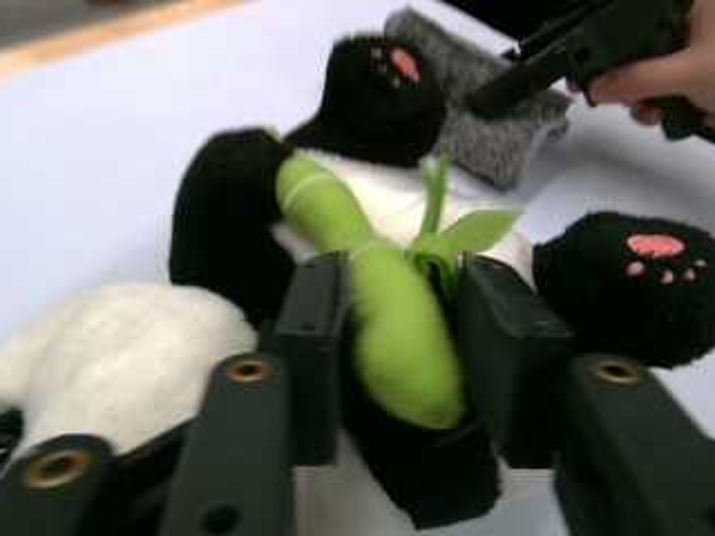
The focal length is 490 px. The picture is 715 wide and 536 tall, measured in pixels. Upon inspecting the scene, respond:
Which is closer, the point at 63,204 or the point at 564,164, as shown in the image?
the point at 63,204

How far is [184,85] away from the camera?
1.182ft

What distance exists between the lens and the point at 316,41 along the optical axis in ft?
1.421

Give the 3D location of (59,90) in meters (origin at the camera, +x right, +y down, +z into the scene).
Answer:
(-0.207, -0.123, 0.335)

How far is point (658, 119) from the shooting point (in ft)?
1.068

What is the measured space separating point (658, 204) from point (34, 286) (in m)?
0.408

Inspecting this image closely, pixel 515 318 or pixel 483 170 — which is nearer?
pixel 515 318

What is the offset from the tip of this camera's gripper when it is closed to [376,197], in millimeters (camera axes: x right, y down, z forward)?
(-3, -33, 63)

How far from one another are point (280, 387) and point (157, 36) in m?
0.420

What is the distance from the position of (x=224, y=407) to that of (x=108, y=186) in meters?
0.268

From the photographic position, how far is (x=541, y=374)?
0.240ft

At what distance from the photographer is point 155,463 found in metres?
0.066

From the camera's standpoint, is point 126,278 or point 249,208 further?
point 126,278

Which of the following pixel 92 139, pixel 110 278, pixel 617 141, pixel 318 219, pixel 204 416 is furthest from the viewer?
pixel 617 141

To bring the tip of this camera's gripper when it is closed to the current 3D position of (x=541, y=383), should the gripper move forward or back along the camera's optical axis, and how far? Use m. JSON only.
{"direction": "back", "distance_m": 0.040}

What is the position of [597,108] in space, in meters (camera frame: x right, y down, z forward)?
(0.217, -0.144, 0.435)

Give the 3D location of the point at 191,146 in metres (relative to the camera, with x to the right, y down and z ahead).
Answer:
(-0.110, -0.081, 0.321)

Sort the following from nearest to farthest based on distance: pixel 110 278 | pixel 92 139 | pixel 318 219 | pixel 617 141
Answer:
pixel 318 219
pixel 110 278
pixel 92 139
pixel 617 141

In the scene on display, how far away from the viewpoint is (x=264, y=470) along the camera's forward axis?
0.171ft

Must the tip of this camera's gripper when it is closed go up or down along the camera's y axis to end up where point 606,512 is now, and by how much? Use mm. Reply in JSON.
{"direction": "down", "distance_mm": 23}

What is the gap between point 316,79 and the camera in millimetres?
394

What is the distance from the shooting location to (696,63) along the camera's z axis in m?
0.287

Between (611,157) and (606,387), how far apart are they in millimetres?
382

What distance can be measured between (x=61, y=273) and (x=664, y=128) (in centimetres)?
38.6

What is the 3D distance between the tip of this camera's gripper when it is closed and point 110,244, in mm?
207

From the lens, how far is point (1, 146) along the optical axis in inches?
11.54

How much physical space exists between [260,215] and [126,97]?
244 mm
